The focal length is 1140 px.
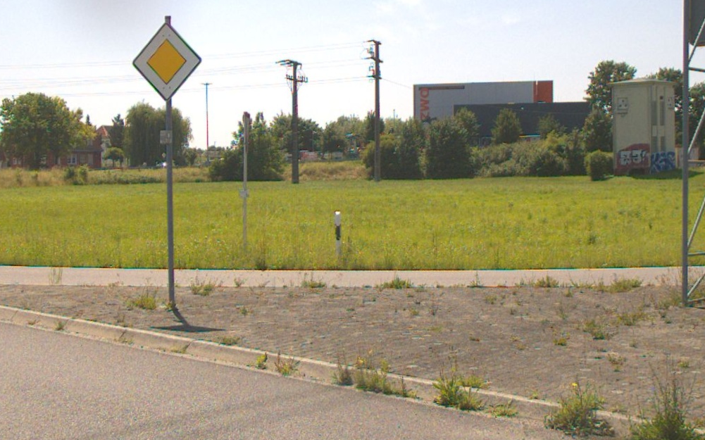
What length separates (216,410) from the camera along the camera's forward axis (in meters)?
7.80

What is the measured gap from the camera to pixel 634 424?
7121 mm

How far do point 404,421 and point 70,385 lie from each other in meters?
2.67

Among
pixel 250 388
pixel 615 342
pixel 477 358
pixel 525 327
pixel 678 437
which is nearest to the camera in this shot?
pixel 678 437

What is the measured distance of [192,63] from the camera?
12.1 metres

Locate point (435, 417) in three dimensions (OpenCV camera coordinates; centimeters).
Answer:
(54, 123, 753)

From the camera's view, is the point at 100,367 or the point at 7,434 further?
the point at 100,367

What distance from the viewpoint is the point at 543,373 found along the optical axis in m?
8.69

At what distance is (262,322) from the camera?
11195mm

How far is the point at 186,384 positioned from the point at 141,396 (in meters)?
0.55

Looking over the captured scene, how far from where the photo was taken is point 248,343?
9.99 meters

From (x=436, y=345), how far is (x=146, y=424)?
3.18 meters

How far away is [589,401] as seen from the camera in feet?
24.1

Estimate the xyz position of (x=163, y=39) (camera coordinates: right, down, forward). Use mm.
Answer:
(-2044, -1859, 12148)

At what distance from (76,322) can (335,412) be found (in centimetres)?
472

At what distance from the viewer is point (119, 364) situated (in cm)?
953

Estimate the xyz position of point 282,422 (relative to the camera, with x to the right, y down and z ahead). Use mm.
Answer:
(-450, 1232, 7276)

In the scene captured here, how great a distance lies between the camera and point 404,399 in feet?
26.4

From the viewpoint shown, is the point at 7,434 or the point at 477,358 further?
the point at 477,358

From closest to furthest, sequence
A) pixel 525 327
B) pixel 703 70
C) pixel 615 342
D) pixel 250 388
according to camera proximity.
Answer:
pixel 250 388 < pixel 615 342 < pixel 525 327 < pixel 703 70

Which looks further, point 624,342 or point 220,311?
point 220,311

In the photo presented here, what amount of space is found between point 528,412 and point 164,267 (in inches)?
538

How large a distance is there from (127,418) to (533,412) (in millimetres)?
2651
